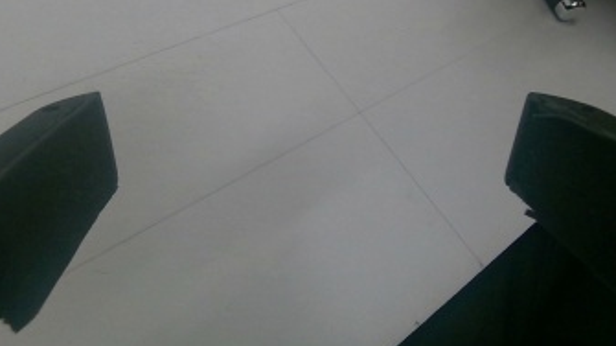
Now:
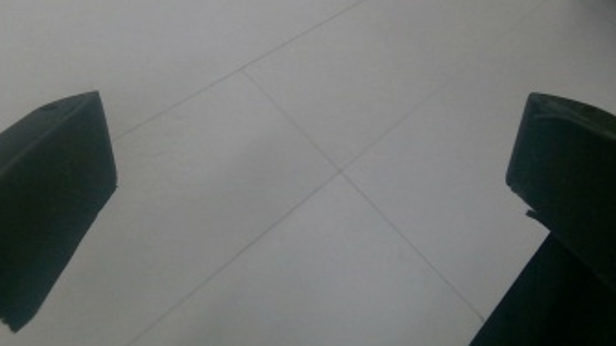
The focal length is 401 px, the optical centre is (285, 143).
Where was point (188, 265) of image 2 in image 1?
[205, 172]
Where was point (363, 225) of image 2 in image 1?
[376, 163]
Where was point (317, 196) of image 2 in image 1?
[334, 130]
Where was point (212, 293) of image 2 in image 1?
[225, 199]
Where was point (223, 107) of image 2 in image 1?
[255, 40]
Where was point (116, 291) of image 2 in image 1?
[137, 183]
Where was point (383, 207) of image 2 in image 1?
[397, 150]
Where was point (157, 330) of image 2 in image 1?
[170, 222]
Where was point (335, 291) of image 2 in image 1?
[341, 217]
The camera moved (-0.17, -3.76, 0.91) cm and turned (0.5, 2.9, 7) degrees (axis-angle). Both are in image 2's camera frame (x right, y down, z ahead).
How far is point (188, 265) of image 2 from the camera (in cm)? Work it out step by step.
In image 1: (205, 172)
Lens distortion: small
Corrected for the turn = (205, 172) rotated by (-0.5, -2.9, -7) degrees = (188, 187)
Parallax in y = 187 - 265 = -78 px
Pixels from centre = 187 - 143 = 44 px
Depth = (focal length * move down - pixels from centre * move ahead) / parallax = (401 * (-3.76) - 44 * 0.91) / (-78) = (-1507.76 - 40.04) / (-78) = -1547.8 / (-78) = 19.8 cm
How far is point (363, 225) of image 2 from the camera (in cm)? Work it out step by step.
In image 1: (376, 163)
Lens distortion: small
Corrected for the turn = (376, 163) rotated by (-0.5, -2.9, -7) degrees = (357, 156)
Parallax in y = 156 - 225 = -69 px
Pixels from centre = 156 - 143 = 13 px
Depth = (focal length * move down - pixels from centre * move ahead) / parallax = (401 * (-3.76) - 13 * 0.91) / (-69) = (-1507.76 - 11.83) / (-69) = -1519.59 / (-69) = 22.0 cm
